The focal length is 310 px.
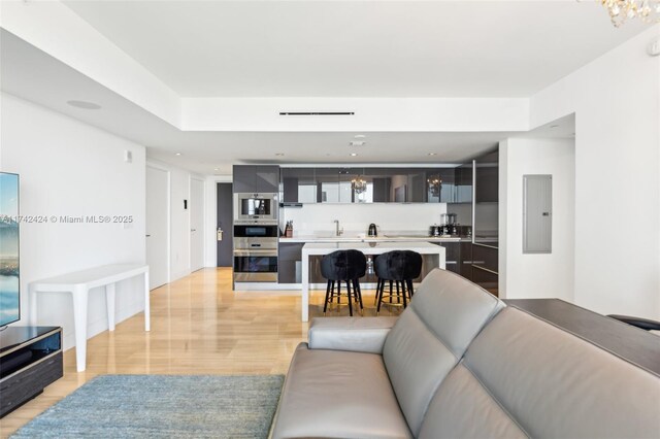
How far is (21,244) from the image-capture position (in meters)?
2.70

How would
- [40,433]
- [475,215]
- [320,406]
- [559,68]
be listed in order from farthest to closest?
[475,215] > [559,68] > [40,433] > [320,406]

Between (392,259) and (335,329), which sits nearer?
(335,329)

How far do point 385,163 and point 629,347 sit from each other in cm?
510

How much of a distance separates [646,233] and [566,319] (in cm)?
138

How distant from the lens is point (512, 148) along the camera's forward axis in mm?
4148

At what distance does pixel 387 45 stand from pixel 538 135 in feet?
8.70

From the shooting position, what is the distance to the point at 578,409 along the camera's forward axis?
2.40 ft

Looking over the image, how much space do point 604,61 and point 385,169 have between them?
11.9 feet

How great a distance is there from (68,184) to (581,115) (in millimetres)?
5086

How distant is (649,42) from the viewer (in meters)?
2.35

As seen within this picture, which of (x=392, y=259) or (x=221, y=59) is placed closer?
(x=221, y=59)

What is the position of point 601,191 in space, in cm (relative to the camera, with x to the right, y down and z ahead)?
(235, -25, 273)

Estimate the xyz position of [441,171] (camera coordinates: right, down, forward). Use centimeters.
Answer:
(216, -93, 608)

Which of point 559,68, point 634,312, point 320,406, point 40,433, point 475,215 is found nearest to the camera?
point 320,406

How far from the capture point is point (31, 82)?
2354 mm

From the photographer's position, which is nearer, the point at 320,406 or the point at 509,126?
the point at 320,406

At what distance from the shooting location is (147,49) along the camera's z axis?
2.62 metres

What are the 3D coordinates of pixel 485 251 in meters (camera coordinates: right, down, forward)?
(2.38, 0.50, 4.83)

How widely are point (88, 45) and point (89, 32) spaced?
110 millimetres

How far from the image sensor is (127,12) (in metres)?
2.13

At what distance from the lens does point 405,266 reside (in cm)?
400

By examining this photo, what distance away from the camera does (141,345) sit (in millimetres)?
3223
